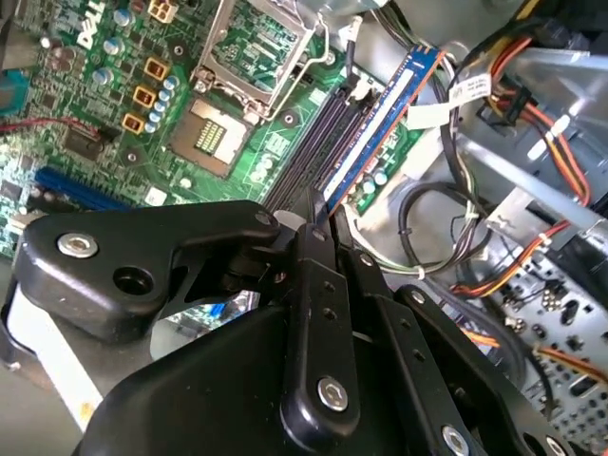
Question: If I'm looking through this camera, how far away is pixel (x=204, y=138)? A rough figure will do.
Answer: approximately 24 cm

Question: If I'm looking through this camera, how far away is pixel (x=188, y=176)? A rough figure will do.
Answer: approximately 25 cm

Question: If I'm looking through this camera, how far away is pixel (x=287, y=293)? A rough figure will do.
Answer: approximately 10 cm

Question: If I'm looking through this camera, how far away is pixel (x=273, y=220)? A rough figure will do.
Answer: approximately 12 cm

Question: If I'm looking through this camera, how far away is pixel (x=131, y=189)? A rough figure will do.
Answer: approximately 26 cm

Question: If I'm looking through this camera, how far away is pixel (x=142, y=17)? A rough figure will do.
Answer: approximately 21 cm

